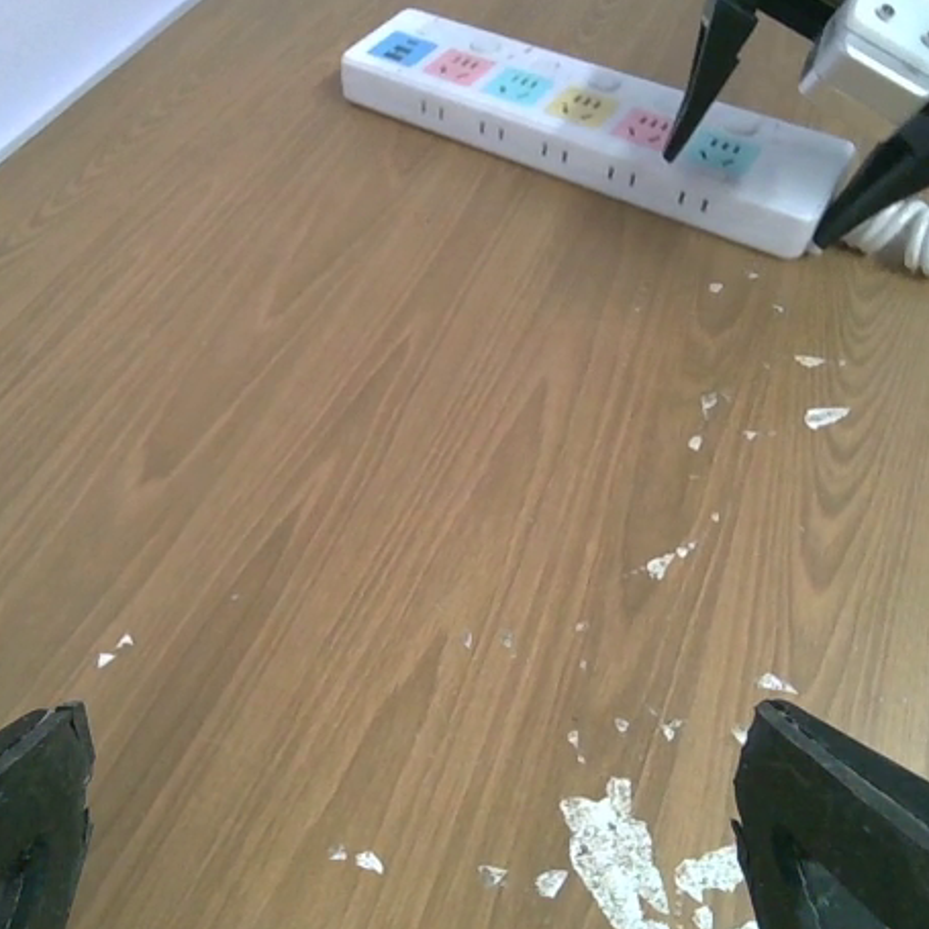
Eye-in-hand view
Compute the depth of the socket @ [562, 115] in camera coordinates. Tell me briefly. The socket @ [562, 115] sits about 45 centimetres away.
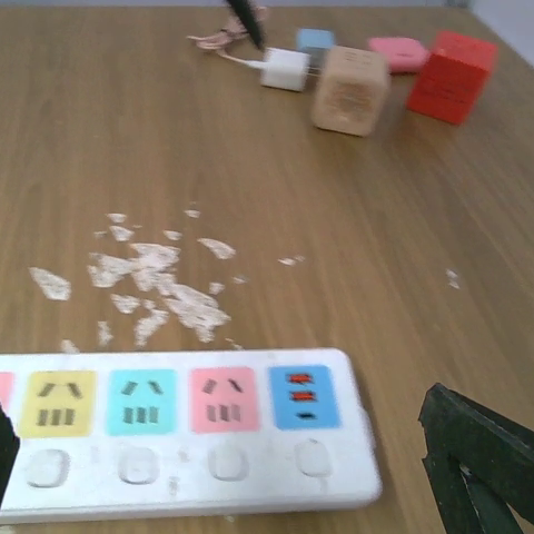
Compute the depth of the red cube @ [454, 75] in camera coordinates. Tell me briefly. The red cube @ [454, 75] sits about 41 centimetres away.
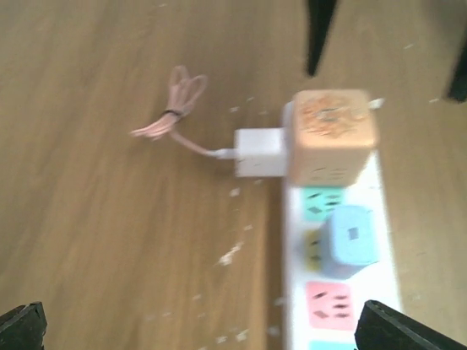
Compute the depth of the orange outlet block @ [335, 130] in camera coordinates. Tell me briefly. The orange outlet block @ [335, 130] sits about 24 centimetres away.
